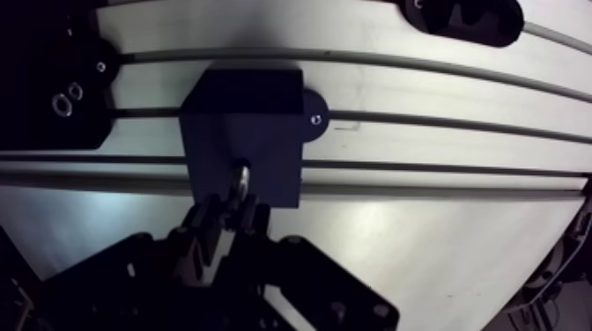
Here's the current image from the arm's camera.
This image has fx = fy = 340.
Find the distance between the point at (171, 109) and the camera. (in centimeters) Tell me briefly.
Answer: Along the camera's viewing axis, the point at (171, 109) is 27.1 cm out.
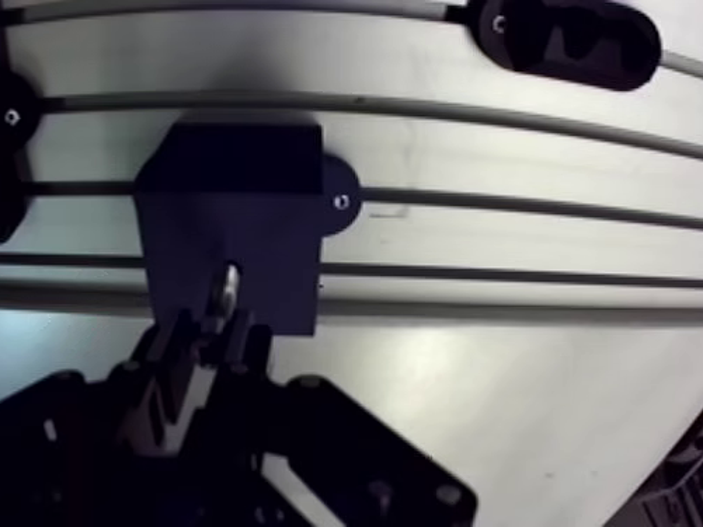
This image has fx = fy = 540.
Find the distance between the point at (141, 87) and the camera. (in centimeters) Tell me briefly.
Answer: Along the camera's viewing axis, the point at (141, 87) is 23.7 cm out.
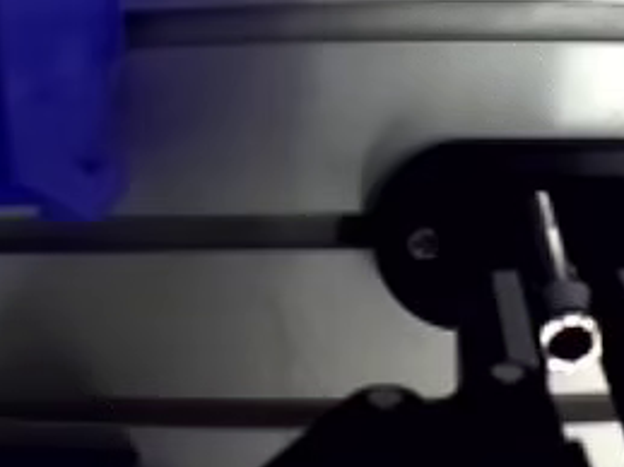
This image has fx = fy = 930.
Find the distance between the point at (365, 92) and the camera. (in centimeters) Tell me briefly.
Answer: Along the camera's viewing axis, the point at (365, 92) is 21.2 cm out.
